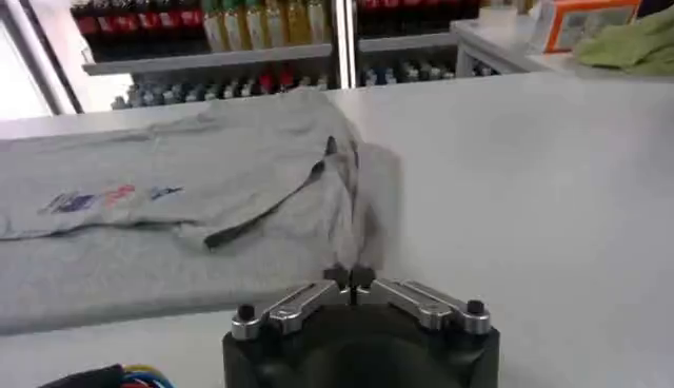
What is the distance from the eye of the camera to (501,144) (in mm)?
382

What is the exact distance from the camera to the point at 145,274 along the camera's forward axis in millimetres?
251

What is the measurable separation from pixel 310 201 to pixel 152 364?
0.16 meters

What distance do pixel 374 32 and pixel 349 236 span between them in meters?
1.14

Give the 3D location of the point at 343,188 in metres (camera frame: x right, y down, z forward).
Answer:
(0.002, -0.011, 0.306)

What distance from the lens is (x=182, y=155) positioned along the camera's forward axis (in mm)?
410

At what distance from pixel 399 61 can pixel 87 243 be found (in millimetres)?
1382

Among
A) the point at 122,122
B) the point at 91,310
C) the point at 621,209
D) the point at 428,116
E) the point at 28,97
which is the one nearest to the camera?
the point at 91,310

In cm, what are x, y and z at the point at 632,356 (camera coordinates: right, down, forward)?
(15.4, 8.2, 18.2)

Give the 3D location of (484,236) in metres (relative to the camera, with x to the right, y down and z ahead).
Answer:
(0.109, 0.027, 0.264)

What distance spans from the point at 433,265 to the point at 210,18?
4.126ft

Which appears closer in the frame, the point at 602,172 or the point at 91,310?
the point at 91,310

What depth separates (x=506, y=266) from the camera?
239 mm

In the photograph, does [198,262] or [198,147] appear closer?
[198,262]

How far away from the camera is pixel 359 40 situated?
1.19 m

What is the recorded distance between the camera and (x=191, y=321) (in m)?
0.22

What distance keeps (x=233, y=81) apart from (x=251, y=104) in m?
1.02

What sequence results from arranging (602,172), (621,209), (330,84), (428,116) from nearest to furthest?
(621,209), (602,172), (428,116), (330,84)

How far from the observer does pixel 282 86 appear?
1.31 meters

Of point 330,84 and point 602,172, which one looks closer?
point 602,172

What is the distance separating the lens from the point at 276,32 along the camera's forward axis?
1206 millimetres

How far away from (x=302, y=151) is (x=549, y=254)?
25.6cm

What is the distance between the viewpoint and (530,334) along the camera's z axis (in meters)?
0.20
